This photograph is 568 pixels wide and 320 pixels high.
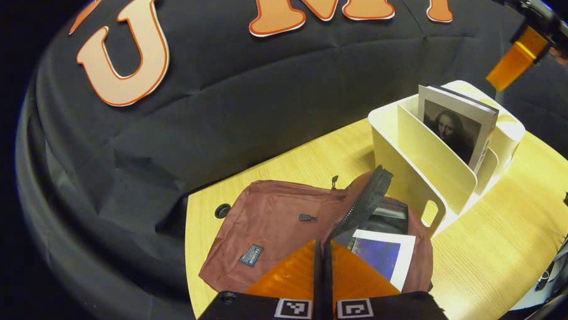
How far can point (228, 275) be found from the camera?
0.950 feet

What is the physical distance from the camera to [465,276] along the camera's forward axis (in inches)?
7.56

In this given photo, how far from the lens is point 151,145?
47.6 centimetres

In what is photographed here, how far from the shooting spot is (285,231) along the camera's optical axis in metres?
0.355

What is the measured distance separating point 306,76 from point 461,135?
1.229 ft

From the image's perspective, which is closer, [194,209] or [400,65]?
[400,65]

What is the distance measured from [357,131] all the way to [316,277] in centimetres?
60.0

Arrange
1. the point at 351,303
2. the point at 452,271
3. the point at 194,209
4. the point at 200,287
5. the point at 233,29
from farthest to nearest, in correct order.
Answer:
the point at 194,209, the point at 200,287, the point at 233,29, the point at 452,271, the point at 351,303

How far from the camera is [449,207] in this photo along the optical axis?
0.307 meters

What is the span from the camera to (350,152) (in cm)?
56.6

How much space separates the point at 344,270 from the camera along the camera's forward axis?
0.304ft

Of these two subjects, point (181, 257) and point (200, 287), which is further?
point (181, 257)

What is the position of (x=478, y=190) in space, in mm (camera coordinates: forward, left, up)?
(281, -417, -74)

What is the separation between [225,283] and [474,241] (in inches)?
18.83

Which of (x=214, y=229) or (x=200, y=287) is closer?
(x=200, y=287)

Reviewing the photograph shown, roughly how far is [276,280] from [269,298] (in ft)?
0.070

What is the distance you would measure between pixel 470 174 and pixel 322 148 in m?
0.435

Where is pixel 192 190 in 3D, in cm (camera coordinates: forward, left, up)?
(63.8, 31.8, -11.3)

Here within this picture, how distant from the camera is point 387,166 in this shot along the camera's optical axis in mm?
369

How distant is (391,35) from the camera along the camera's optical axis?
395 mm

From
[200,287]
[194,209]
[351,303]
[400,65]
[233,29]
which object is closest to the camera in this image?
[351,303]

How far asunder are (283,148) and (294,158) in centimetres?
4.9

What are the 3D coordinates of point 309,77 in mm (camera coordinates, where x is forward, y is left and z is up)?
(459, -57, 232)
